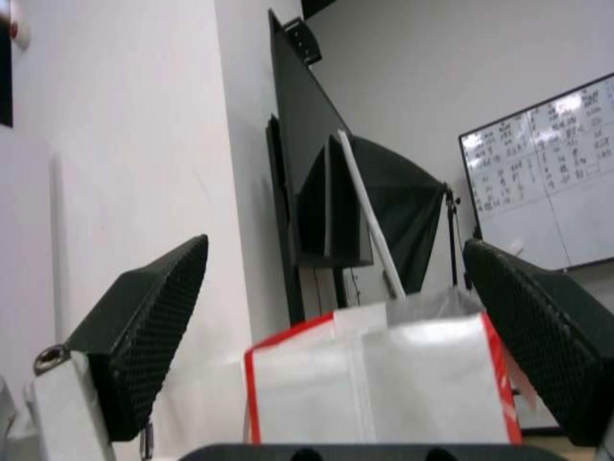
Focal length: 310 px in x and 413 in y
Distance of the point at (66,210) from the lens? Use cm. The distance between the lens and the point at (66,210) is 133.1 cm.
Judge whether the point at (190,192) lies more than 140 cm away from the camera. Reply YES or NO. NO
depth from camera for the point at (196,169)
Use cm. From where the picture was taken, the point at (196,169) is about 105.6 cm away.
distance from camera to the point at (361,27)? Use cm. From the lens, the point at (361,27) is about 295.6 cm away.
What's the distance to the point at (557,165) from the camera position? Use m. From the viewpoint of this photo, the point at (557,165) is 2.105 m away.
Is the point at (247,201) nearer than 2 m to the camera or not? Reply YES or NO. YES
